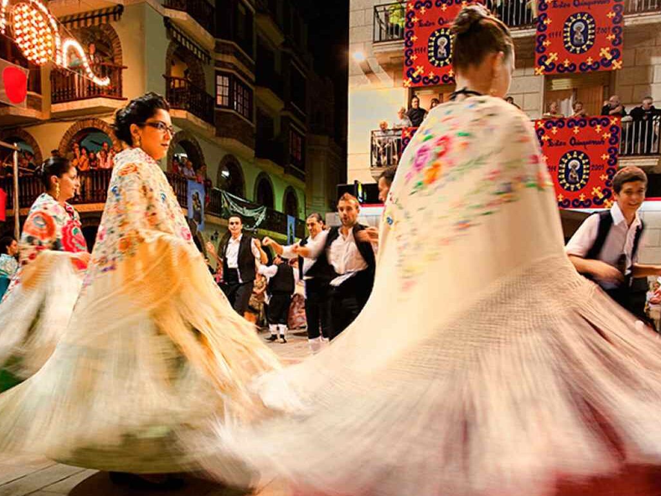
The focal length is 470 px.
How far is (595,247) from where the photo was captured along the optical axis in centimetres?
272

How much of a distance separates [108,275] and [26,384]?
586 mm

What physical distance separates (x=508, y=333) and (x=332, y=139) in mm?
28469

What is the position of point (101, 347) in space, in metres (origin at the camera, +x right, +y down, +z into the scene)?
(-0.95, 0.41, 1.99)

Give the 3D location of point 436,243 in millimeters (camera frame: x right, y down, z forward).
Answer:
(293, -12, 1295)

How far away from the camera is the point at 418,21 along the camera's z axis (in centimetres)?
1012

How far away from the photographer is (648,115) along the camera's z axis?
9.54m

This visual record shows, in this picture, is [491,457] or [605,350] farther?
[605,350]

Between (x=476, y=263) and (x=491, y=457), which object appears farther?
(x=476, y=263)

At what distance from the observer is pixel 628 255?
9.12ft

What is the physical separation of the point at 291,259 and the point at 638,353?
506cm

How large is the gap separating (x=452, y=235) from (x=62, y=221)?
2.47 meters

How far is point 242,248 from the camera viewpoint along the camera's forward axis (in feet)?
23.1

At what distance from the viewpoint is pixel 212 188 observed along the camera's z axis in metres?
17.3

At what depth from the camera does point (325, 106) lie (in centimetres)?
2935

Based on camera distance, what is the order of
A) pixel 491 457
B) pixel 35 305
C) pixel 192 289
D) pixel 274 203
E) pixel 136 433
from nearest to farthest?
pixel 491 457 → pixel 136 433 → pixel 192 289 → pixel 35 305 → pixel 274 203

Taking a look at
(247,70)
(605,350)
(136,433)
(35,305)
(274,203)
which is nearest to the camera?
(605,350)

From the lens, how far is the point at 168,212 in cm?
227

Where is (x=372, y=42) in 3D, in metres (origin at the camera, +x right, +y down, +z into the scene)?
(1.00, -4.91, 11.30)

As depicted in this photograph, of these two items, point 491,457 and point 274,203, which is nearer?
point 491,457

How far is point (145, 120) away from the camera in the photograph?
2348mm

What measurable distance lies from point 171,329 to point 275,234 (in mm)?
19681

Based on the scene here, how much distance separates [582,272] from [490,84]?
3.85 feet
